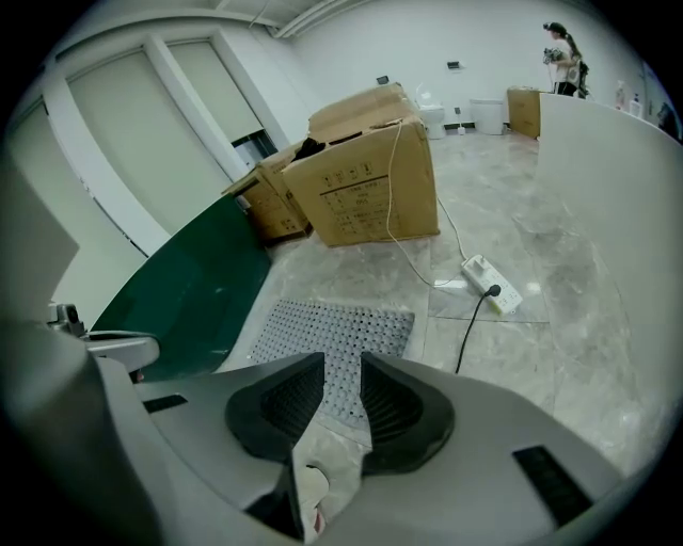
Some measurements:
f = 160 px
**Point to the bath mat. Return JSON.**
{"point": [331, 326]}

**What's the depth of the surface at (211, 301) in this frame? Measure in cm. Return JSON.**
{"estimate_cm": 61.4}

**Locate a cardboard box and estimate the distance from the camera (cm). Return JSON.**
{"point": [368, 181], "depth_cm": 52.0}

**Depth of the surface at (280, 382) from the viewer? Measure in cm. Return JSON.**
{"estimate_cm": 6.3}

